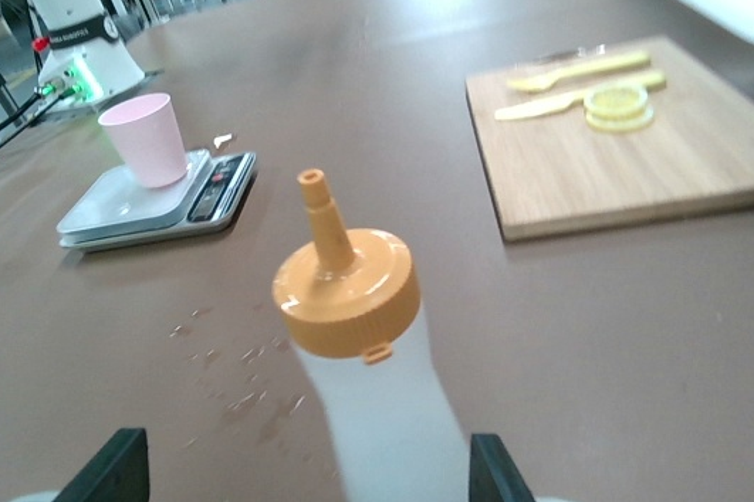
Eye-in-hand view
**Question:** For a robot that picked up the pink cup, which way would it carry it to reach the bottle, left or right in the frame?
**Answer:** right

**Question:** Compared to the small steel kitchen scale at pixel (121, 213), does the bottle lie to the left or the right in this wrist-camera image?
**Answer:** right

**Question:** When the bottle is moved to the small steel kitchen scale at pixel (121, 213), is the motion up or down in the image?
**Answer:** up

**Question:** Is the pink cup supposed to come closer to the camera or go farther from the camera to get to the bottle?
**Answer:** closer

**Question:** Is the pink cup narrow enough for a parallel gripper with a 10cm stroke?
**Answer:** yep

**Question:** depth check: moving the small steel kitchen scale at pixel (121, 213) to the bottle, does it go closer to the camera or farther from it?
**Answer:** closer

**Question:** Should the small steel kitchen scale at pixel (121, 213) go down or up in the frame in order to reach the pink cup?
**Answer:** up

